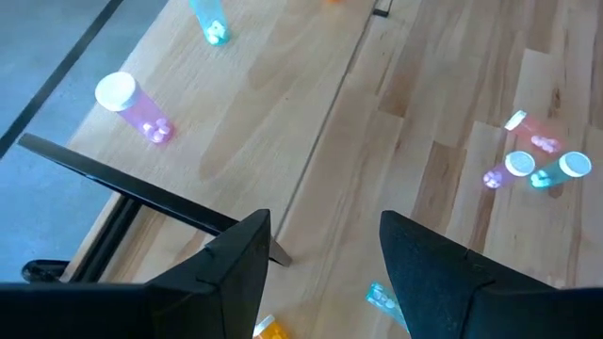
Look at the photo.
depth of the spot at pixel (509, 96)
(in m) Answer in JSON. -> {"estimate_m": 0.414}
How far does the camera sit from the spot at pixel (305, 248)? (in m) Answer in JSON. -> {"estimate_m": 0.362}
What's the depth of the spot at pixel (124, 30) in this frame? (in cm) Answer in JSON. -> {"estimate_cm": 159.1}
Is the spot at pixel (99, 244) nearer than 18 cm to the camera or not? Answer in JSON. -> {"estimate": false}
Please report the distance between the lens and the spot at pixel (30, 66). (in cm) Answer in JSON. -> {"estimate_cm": 154.0}
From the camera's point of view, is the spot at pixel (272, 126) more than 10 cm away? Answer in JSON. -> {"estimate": true}
